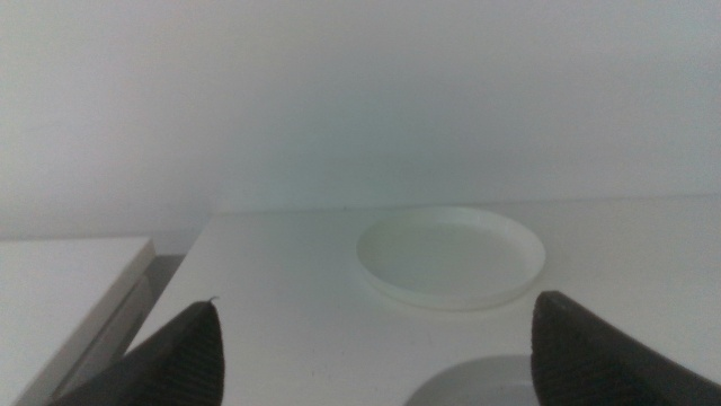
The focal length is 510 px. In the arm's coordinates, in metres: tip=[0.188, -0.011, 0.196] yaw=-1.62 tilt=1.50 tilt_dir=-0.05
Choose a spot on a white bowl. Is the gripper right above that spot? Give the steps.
White bowl: at (452, 258)
Going straight down, the gripper lands: below the picture
Offset right in the picture ~ 0.094 m
Offset up in the picture ~ 0.380 m
Picture right, in the arm's axes = (cos(yaw), sin(yaw)) = (cos(-1.62), sin(-1.62)) = (-0.049, -0.999)
Picture up, in the arm's axes = (-sin(yaw), cos(yaw)) = (0.999, -0.049)
Move = offset right * picture right + offset up * picture up = 0.094 * (-0.049, -0.999) + 0.380 * (0.999, -0.049) = (0.375, -0.113) m
Target = tip + move = (0.188, -0.011) + (0.375, -0.113) = (0.563, -0.124) m
Length of the move = sqrt(0.375**2 + (-0.113)**2) = 0.392 m
Lined up (within 0.02 m)? 0.392 >= 0.02, so no
